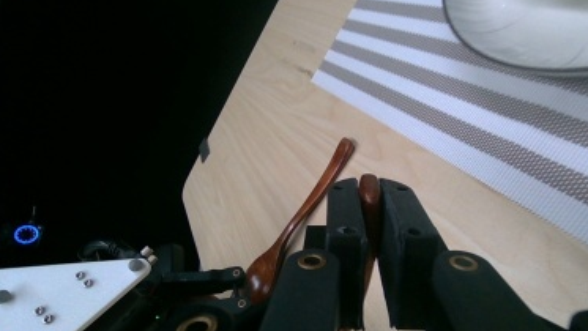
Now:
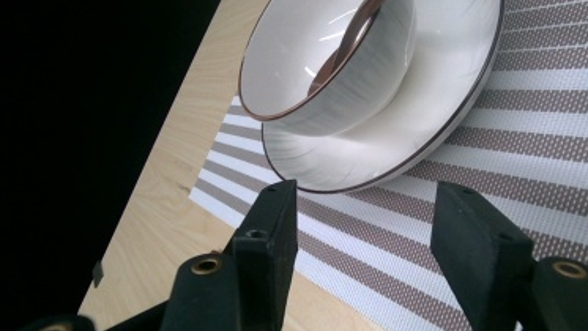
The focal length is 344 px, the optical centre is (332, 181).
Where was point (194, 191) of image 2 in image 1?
[318, 74]
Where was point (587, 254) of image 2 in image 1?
out of view
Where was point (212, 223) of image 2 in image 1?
[340, 108]
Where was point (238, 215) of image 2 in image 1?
[376, 101]
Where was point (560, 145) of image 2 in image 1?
out of view
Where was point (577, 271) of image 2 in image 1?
on the gripper
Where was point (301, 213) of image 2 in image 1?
[475, 105]
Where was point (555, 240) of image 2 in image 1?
out of view
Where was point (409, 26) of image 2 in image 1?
out of view
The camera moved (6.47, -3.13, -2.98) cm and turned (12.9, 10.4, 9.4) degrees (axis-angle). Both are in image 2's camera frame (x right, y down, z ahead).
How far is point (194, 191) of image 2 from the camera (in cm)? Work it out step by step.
Same point in image 1: (318, 74)
Lens distortion: small
With the camera's turn undone = (318, 74) rotated by (-12.9, -10.4, -9.4) degrees = (245, 161)
Shift in x = 245 − 194 = 51 px
Pixels from centre = 245 − 332 = -87 px
Depth = (focal length × move right − pixels from centre × move ahead) ÷ shift = (344 × 6.47 − (-87) × (-2.98)) ÷ 51 = (2225.68 − 259.26) ÷ 51 = 1966.42 ÷ 51 = 38.6 cm
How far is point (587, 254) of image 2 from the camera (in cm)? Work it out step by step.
Same point in image 1: out of view, so can't triangulate
Depth by eye ≈ 13.4 cm
